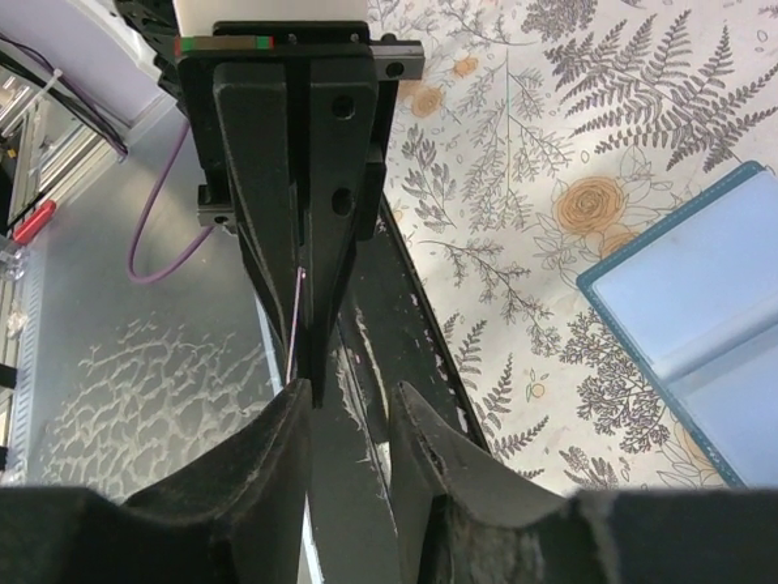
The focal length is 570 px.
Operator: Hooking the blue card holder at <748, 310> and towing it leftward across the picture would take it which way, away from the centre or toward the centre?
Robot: toward the centre
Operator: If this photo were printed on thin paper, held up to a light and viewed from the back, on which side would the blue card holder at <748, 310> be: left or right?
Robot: left
